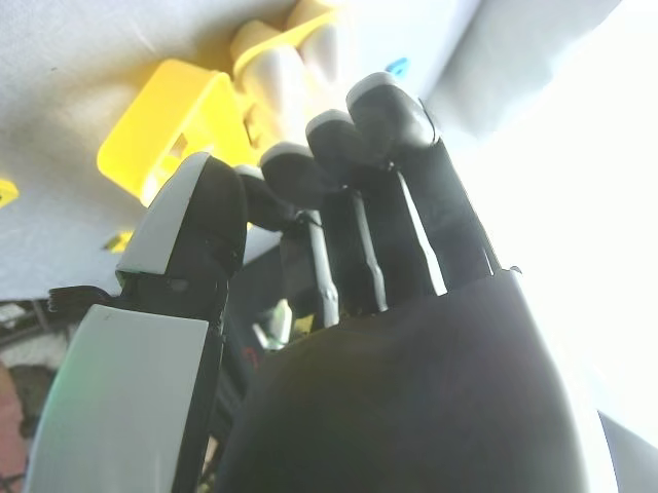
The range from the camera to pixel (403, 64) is 14.2 inches.
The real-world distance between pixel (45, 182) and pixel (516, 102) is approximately 18.7 inches.
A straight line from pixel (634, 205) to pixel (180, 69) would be 20.3 inches long.
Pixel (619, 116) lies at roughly 14.6 inches from the camera.
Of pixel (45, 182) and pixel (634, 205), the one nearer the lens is pixel (45, 182).
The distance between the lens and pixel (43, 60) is 5.9 inches.
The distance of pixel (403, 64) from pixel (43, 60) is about 12.3 inches.
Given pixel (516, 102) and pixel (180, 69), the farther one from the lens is pixel (516, 102).
